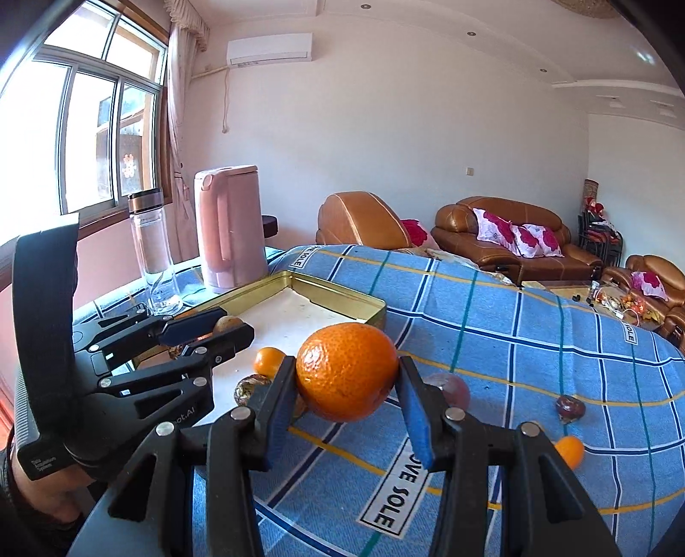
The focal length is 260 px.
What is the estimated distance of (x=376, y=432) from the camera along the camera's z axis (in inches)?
8.23

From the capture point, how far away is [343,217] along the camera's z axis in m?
1.396

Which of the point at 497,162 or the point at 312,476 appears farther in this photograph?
the point at 497,162

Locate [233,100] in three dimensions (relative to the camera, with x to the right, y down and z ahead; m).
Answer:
(-1.037, -1.798, 1.765)

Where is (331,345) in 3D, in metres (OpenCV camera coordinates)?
(-0.005, 0.020, 0.101)

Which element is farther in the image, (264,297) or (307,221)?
(307,221)

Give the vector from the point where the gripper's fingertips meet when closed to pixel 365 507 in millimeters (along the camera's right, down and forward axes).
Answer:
(13, 117, 15)

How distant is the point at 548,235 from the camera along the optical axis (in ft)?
7.016

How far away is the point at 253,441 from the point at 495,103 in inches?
133.52

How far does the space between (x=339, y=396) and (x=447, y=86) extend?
9.925ft

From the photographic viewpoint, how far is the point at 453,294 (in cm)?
36.7

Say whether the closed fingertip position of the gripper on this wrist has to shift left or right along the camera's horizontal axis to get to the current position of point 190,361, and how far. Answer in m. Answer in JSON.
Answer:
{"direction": "left", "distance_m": 0.084}

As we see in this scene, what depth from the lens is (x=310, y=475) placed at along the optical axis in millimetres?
168

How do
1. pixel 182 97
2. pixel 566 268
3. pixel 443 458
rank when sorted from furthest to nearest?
pixel 566 268
pixel 182 97
pixel 443 458

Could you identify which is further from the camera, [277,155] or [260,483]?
[277,155]

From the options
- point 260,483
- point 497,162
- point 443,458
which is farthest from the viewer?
point 497,162

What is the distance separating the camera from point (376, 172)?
2.286 metres

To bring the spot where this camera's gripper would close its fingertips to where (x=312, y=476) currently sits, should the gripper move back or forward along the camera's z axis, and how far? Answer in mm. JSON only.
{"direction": "forward", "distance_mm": 38}

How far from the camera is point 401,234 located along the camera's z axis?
1243 mm

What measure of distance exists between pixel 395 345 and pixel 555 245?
9.425 feet

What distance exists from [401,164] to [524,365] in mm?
2433

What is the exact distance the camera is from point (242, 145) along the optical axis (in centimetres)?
200.0

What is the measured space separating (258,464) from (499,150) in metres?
3.281

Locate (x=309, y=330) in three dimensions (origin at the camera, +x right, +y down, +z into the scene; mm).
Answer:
(-48, 47, 349)

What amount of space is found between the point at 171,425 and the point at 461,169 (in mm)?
2938

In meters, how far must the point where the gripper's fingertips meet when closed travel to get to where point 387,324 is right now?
0.243

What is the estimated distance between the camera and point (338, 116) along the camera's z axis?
2005 mm
